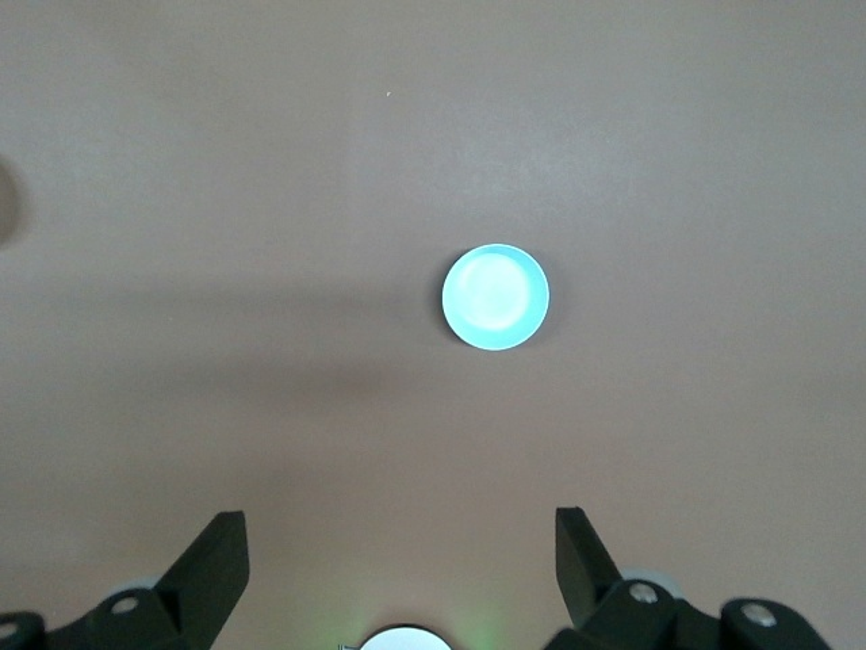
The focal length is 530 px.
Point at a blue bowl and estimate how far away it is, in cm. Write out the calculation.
Pixel: (497, 297)
Edges: (441, 297), (550, 297)
Apparent size = 550 - 441 = 109 px
Actual size ≈ 12.5 cm
Distance = focal length · actual size / apparent size = 530 · 12.5 / 109 = 60.8 cm
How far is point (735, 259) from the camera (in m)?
0.625
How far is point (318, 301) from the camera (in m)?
0.635
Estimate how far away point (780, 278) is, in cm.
63.0
